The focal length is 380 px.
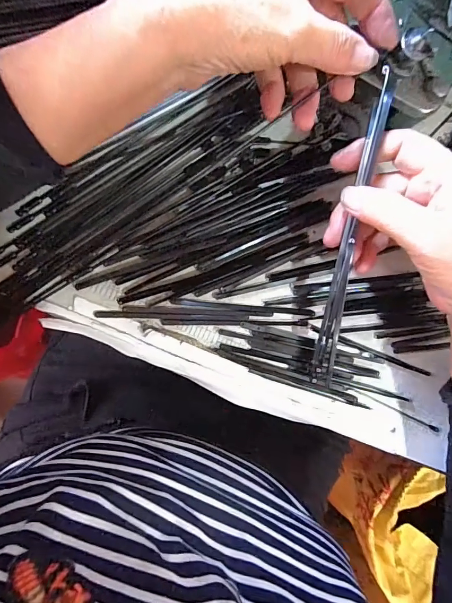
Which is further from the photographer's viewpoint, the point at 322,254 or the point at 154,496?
the point at 322,254

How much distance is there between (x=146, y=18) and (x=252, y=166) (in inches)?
4.51

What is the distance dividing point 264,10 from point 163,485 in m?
0.25

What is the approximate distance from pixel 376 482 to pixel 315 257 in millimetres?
478

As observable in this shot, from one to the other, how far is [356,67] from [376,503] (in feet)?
1.93

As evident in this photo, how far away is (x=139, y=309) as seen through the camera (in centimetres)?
25.2

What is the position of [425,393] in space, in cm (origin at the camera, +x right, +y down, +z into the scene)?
(14.9, 6.8, 28.7)

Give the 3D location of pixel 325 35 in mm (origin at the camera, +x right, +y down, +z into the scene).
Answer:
(46, -124, 178)

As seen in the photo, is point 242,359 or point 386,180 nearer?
point 386,180

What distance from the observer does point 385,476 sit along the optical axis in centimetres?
59.7

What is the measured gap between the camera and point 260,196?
258 mm

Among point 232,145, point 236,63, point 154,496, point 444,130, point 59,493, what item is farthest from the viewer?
point 444,130

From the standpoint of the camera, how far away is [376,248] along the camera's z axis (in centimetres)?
25.1

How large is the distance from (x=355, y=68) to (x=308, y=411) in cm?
21.2

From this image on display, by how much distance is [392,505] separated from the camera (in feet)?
1.85

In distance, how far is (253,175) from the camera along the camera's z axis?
0.25 m

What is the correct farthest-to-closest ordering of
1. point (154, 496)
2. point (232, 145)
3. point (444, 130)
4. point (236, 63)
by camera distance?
point (444, 130) > point (232, 145) > point (154, 496) > point (236, 63)

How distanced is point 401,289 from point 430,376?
71mm

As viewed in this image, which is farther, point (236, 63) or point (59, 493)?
point (59, 493)

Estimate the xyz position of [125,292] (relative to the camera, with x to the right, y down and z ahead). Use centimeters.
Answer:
(-6.5, -0.6, 24.9)

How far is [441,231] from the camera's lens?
0.20 metres

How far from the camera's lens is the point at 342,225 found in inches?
9.18

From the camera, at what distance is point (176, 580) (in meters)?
0.19
